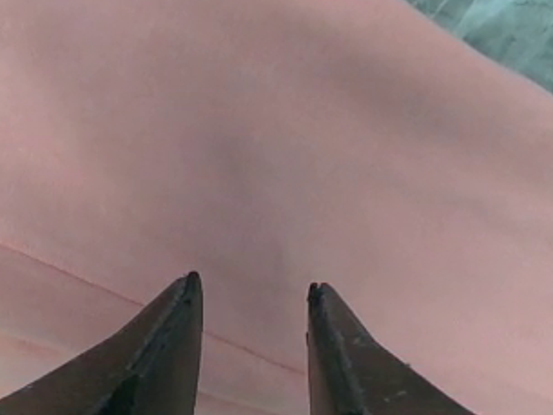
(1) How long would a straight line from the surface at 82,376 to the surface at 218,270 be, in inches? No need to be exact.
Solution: 4in
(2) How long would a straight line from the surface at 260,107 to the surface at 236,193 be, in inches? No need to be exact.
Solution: 1in
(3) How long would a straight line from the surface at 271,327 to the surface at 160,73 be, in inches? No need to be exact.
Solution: 3in
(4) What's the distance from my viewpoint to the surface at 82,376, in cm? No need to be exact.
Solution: 9cm
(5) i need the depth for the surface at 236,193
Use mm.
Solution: 182mm
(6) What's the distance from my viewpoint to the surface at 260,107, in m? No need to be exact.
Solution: 0.18m
